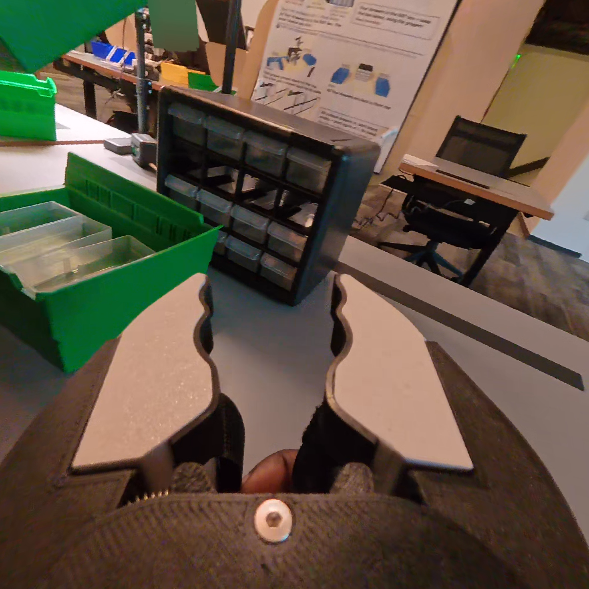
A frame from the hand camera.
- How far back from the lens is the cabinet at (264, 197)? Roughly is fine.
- The cabinet at (264, 197) appears at a camera distance of 0.44 metres.
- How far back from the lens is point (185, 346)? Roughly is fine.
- Point (185, 346) appears at a camera distance of 0.09 metres.
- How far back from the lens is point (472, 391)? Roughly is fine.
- Point (472, 391) appears at a camera distance of 0.08 metres.
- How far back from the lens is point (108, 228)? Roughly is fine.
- Point (108, 228) appears at a camera distance of 0.42 metres.
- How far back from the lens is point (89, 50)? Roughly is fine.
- Point (89, 50) appears at a camera distance of 3.38 metres.
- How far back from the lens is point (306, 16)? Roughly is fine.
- Point (306, 16) appears at a camera distance of 0.54 metres.
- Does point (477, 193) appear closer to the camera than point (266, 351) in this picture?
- No
